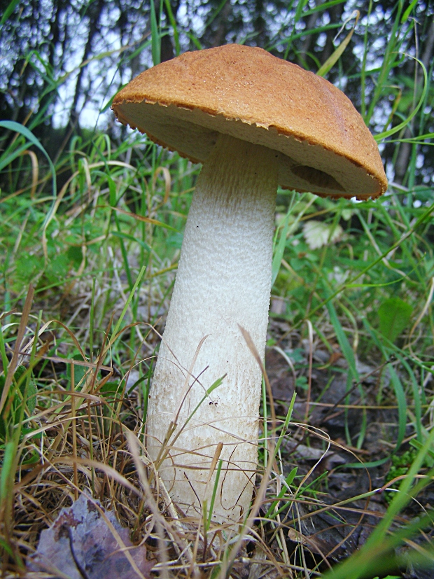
[request] how far the mushroom seen at (234, 243) from the broad green leaf seen at (393, 317)
Answer in inches.
[reply] Approximately 5.1 inches.
[request] What distance separates the surface at (379, 430) from the camera? Answer in inches.
[reply] About 11.0 inches.
[request] What depth would a depth sensor at the camera report for the surface at (262, 105)? Answer in inches.
[reply] Around 6.2 inches.
[request] How far off is the mushroom from whoever took this picture? Answer in inches.
[reply] Somewhere near 7.8 inches.
[request] How far is it from the surface at (262, 105) over to the surface at (305, 393)? Answer in inches.
[reply] Approximately 7.7 inches.
[request] Give the depth of the broad green leaf seen at (393, 317) relative to the camera. Answer in inches.
[reply] About 11.0 inches from the camera.
